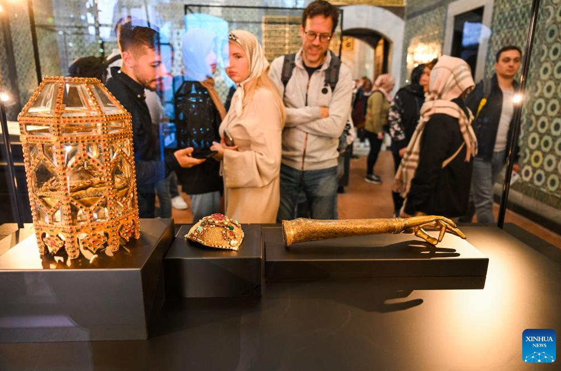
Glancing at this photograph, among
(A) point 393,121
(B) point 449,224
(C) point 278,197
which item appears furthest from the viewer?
(A) point 393,121

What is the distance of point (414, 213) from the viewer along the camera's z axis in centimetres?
277

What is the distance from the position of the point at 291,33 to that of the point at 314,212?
115 centimetres

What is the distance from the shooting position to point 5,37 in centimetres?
216

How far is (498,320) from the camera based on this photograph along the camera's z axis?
1.12 metres

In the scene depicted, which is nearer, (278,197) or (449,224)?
(449,224)

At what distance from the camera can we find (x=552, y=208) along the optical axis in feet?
9.70

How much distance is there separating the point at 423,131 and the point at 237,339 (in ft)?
6.78

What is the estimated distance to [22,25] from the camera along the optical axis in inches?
84.4

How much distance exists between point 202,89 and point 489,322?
1.81m

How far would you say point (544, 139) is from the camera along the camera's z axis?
3089 mm

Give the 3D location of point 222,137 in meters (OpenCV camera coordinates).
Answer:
(-0.34, -0.28, 2.22)

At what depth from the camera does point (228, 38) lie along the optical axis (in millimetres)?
2171

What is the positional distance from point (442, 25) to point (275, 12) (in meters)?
1.14

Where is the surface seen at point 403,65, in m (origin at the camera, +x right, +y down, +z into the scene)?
(0.89, -0.87, 2.73)

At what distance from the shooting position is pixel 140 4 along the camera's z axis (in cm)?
210

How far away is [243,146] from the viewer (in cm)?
217

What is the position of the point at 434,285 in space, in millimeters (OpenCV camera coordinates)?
(533, 348, 1308)

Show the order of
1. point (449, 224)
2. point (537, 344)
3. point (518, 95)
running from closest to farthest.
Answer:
point (537, 344), point (449, 224), point (518, 95)

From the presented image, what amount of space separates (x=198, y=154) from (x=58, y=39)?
1009 mm

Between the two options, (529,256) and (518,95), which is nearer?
(529,256)

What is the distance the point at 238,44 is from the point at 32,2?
1.16 m

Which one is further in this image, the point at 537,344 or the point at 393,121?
the point at 393,121
